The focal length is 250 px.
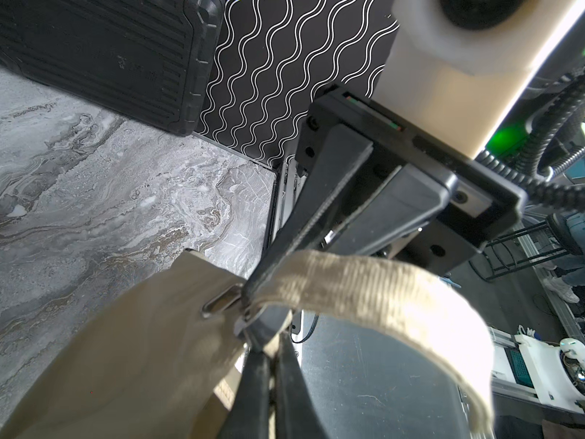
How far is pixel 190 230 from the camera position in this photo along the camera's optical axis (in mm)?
462

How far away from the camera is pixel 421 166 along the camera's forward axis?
0.106 metres

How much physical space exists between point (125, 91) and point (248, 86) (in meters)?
0.242

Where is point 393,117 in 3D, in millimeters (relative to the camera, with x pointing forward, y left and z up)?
(117, -47, 45)

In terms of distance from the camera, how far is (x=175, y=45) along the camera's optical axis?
0.381 m

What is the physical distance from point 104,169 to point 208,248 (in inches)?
9.28

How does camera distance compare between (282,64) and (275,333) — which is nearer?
(275,333)

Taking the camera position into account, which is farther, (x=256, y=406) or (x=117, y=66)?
(x=117, y=66)

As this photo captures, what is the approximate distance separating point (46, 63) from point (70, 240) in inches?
12.38

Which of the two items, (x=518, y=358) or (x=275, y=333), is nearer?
(x=275, y=333)

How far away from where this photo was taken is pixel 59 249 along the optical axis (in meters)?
0.346

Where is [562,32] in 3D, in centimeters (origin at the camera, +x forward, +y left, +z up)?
(7.0, -7.3, 4.8)

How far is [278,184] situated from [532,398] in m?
0.836

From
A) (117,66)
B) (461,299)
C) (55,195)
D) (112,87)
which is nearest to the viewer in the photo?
(461,299)

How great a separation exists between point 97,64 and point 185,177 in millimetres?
237

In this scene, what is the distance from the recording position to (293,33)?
0.428 m

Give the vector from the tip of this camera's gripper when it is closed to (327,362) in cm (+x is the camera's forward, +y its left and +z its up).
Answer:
(38.8, -7.1, -20.8)

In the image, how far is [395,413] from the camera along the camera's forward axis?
20.10 inches

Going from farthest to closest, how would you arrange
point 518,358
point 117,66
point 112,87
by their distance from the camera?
point 518,358, point 112,87, point 117,66

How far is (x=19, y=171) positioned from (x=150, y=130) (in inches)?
9.03

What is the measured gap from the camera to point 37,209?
351 mm

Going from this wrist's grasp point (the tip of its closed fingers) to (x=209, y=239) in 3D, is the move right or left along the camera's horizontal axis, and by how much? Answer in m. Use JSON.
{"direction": "left", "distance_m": 0.157}

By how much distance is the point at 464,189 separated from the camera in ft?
0.372

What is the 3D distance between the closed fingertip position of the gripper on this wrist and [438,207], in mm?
81

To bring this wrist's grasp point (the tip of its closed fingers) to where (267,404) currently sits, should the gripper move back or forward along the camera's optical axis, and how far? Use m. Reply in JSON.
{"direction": "back", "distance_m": 0.031}

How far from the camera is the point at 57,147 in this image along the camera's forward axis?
402 millimetres

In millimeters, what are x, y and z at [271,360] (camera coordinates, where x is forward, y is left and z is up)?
(83, 8, -44)
